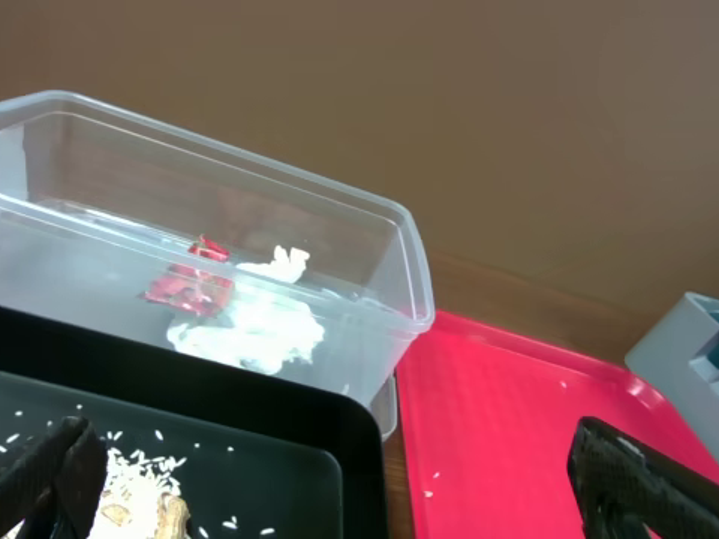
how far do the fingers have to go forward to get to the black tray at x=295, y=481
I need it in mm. 130 mm
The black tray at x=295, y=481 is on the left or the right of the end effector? Left
